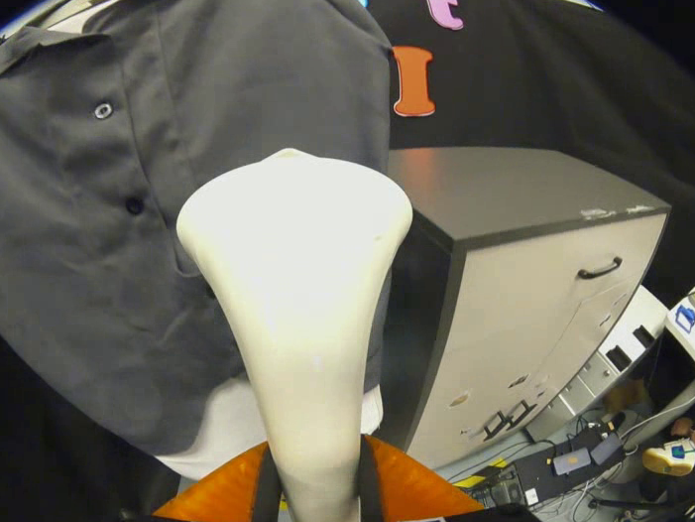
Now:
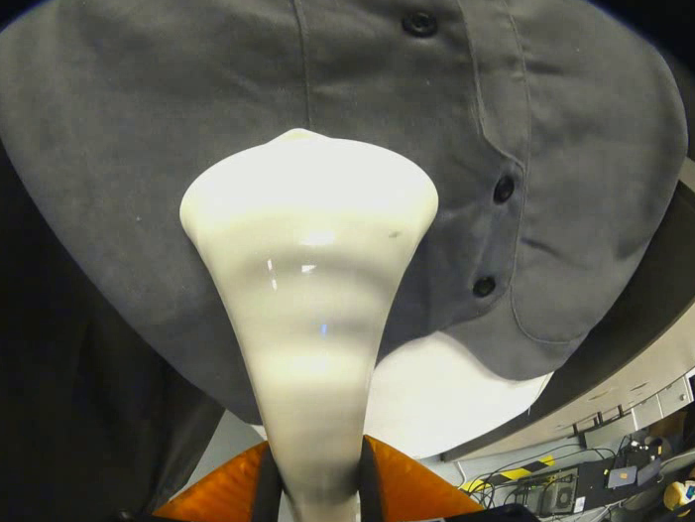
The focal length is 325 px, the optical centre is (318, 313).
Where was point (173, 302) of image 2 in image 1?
[53, 377]
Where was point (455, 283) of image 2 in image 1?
[197, 344]
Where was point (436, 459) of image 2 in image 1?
hidden
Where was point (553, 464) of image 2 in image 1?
[505, 466]
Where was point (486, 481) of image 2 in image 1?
hidden
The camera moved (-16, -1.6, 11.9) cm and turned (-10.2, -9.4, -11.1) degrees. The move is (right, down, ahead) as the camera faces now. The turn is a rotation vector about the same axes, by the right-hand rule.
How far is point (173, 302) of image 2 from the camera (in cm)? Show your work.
In image 1: (53, 377)
Lens distortion: too large to triangulate
Depth ≈ 20.5 cm
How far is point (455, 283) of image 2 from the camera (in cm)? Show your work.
In image 1: (197, 344)
Lens distortion: too large to triangulate
Depth ≈ 20.3 cm
